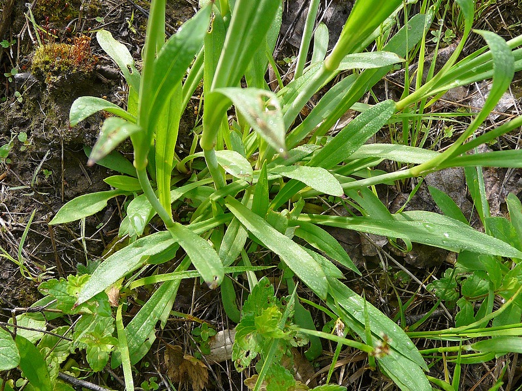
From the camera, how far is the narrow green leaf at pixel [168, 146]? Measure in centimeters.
~34.2 cm.
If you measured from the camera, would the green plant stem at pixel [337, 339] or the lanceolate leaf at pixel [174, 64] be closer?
The lanceolate leaf.
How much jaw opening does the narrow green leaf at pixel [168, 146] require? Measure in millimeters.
~12 mm.
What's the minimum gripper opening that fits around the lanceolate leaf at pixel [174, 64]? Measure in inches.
~0.6 in.
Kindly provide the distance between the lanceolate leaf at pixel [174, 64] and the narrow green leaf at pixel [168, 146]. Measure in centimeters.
~9.8 cm.
